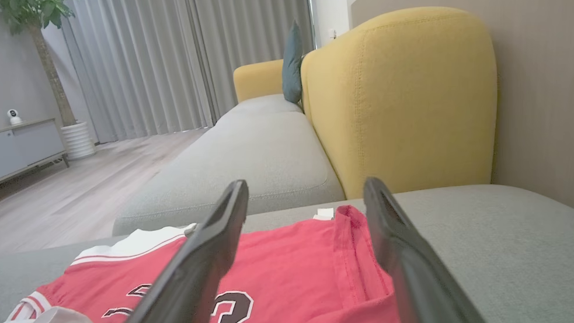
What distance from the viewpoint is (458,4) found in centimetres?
66.1

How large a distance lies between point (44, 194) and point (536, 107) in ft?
9.168

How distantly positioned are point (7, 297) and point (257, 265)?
337 millimetres

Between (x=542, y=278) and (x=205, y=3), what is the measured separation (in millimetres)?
3943

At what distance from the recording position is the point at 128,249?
44.1 centimetres

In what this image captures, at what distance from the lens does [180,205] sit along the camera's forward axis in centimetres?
67.7

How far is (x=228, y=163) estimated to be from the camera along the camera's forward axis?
2.683 feet

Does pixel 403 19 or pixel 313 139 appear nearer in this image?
pixel 403 19

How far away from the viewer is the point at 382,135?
0.559 meters

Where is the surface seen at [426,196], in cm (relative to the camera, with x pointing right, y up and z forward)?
(23.3, -5.9, 46.8)

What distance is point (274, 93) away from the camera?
283.5 centimetres

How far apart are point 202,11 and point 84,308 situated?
378.5cm

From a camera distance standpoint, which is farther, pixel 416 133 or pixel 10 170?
pixel 10 170

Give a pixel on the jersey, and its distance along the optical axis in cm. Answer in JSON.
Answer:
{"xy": [290, 264], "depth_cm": 32.6}

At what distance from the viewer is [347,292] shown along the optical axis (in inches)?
10.62

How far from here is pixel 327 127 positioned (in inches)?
35.22

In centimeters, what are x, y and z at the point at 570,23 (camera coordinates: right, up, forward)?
(42.3, 20.7, 39.3)

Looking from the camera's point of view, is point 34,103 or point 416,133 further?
point 34,103
